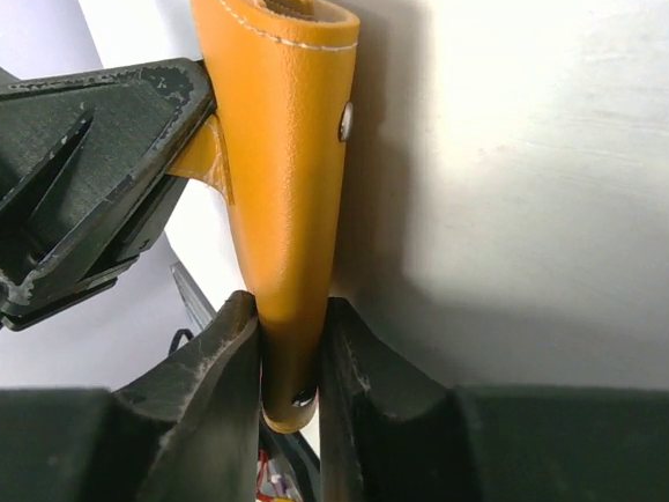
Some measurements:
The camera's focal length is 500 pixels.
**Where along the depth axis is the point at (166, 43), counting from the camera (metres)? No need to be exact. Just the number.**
0.23

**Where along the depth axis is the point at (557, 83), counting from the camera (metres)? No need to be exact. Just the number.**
0.06

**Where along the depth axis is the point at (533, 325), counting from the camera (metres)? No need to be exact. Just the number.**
0.08

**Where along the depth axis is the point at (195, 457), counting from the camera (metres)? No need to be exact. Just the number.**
0.06

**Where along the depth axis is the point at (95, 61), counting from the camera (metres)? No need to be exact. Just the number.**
0.53

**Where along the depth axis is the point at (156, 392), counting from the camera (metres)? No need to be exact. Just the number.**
0.08

